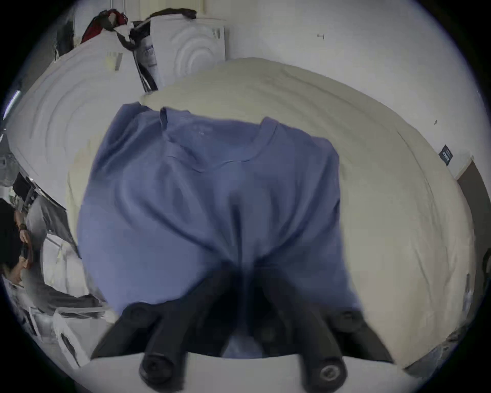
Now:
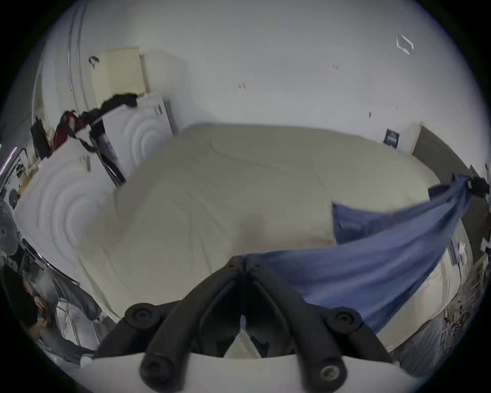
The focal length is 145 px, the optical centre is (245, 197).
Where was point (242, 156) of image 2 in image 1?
[329, 92]
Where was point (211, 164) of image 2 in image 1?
[292, 85]
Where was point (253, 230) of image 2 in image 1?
[370, 171]
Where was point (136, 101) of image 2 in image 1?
[195, 15]
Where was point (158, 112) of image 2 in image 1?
[216, 35]
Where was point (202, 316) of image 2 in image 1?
on the gripper
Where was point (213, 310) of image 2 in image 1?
on the gripper
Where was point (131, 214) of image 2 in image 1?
hidden
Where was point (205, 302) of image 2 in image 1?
on the gripper
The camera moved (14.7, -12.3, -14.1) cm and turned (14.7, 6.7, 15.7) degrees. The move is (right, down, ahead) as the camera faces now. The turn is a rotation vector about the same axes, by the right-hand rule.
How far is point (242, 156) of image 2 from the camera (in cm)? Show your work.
Match in image 1: (329, 92)
Lens distortion: too large to triangulate
Estimated depth ≈ 57.6 cm
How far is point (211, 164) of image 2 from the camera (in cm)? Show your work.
Match in image 1: (292, 85)
Lens distortion: too large to triangulate
Estimated depth ≈ 55.3 cm
